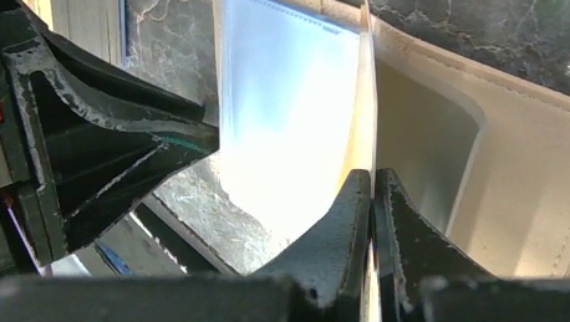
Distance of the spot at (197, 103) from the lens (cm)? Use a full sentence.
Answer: The distance from the camera to the spot at (197, 103) comes out to 26.8 centimetres.
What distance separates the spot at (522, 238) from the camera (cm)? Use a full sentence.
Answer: The spot at (522, 238) appears at a camera distance of 13.8 centimetres.
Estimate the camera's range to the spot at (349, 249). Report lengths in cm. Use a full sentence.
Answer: Seen from the camera, the spot at (349, 249) lies at a depth of 9.0 centimetres.
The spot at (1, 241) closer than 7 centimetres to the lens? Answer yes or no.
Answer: No
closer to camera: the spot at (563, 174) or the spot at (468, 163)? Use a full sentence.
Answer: Depth-wise, of the spot at (563, 174) and the spot at (468, 163), the nearer is the spot at (563, 174).
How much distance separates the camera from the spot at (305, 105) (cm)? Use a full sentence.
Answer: The distance from the camera to the spot at (305, 105) is 19.2 centimetres.
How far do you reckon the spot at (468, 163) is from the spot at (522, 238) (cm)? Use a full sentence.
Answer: A straight line from the spot at (468, 163) to the spot at (522, 238) would be 2.5 centimetres long.
